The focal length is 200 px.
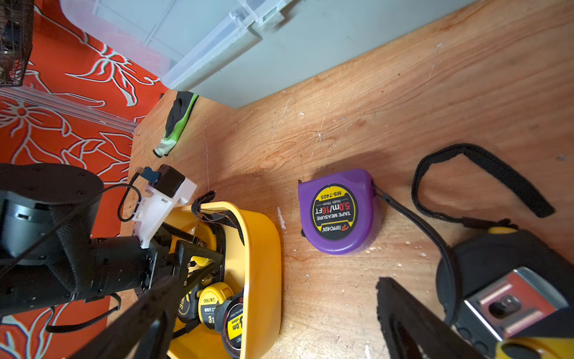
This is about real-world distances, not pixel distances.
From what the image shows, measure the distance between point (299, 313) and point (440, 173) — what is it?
0.18 meters

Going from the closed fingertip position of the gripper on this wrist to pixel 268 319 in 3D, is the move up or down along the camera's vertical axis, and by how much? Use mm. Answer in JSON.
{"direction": "down", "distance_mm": 79}

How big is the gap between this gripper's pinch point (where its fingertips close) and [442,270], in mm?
102

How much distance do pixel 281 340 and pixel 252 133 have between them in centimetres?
25.2

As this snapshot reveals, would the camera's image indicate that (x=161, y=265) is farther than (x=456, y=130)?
Yes

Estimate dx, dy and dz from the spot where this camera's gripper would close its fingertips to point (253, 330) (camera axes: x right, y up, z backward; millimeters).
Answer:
(-24, -75, -79)

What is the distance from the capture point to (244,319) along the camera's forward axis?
6.62 inches

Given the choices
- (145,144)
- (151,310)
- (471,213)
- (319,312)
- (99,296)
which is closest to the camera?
(151,310)

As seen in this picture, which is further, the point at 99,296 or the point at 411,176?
the point at 99,296

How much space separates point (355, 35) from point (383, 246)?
177mm

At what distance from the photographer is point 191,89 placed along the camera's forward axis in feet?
0.89

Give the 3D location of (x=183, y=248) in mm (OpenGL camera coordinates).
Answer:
(-116, -82, -240)

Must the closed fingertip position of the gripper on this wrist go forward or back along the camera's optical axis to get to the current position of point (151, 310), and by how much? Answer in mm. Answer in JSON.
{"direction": "back", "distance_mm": 21}

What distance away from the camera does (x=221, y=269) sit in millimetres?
294

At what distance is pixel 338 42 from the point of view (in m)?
0.19

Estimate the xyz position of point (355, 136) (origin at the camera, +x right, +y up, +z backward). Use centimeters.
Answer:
(7.6, 3.7, -20.6)

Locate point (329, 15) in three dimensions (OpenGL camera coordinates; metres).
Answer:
(0.039, 0.119, -0.161)

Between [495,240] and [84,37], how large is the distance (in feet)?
2.64

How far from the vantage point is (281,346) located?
0.22 metres

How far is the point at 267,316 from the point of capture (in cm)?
19.3

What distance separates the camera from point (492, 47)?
14.9 centimetres

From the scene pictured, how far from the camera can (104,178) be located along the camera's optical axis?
74.1 centimetres

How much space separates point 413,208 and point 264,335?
0.17 meters

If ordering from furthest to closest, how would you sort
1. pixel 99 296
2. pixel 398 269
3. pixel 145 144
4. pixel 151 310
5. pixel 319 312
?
1. pixel 145 144
2. pixel 99 296
3. pixel 319 312
4. pixel 398 269
5. pixel 151 310

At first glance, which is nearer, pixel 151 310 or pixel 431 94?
pixel 151 310

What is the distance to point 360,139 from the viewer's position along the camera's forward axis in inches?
7.94

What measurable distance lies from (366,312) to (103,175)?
0.93 metres
